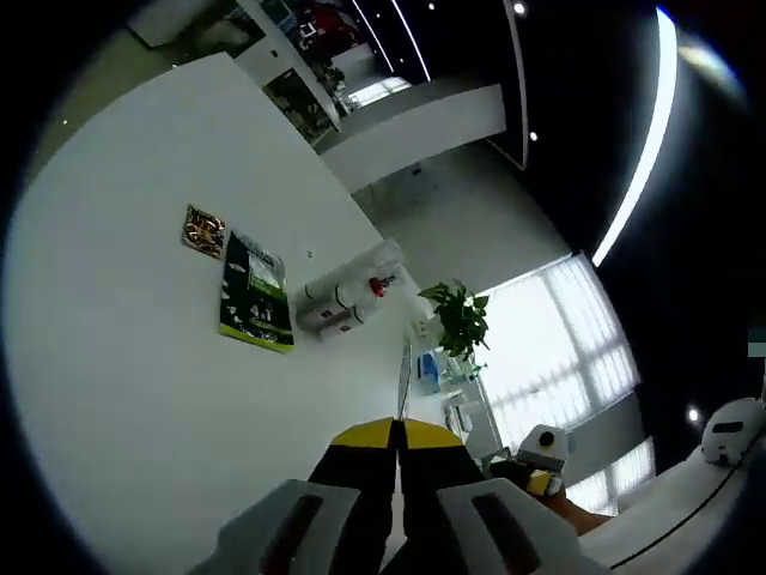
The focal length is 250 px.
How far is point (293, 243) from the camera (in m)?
0.442
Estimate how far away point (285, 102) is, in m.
2.082
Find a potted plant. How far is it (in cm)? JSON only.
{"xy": [461, 312], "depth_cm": 113.3}
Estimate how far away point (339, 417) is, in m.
0.357
